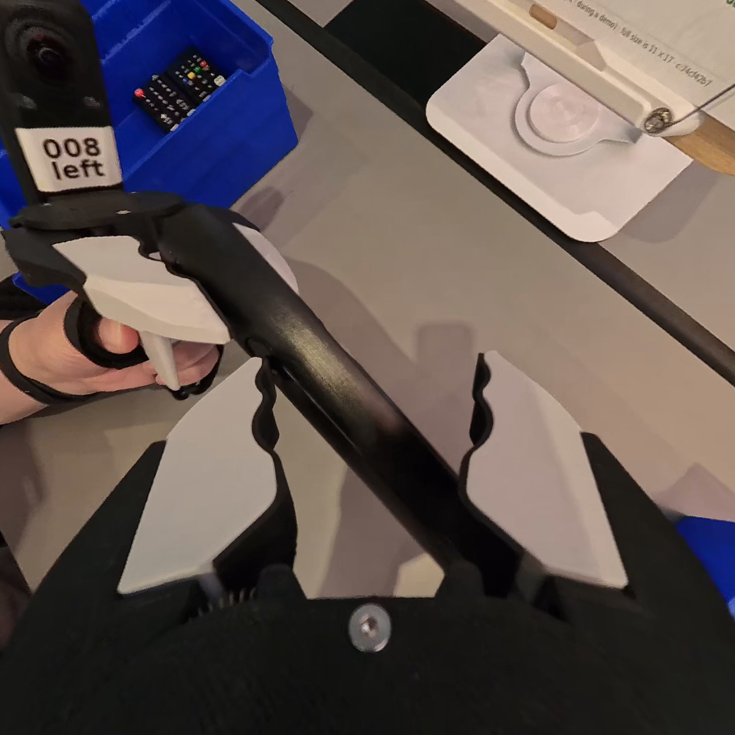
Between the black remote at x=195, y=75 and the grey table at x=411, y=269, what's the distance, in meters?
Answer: 0.319 m.
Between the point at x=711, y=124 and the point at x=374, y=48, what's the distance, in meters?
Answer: 0.350 m.
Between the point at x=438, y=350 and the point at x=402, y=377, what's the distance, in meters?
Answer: 0.041 m.
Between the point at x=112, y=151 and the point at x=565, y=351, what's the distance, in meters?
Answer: 0.339 m.
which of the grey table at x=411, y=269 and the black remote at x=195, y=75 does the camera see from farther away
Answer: The black remote.
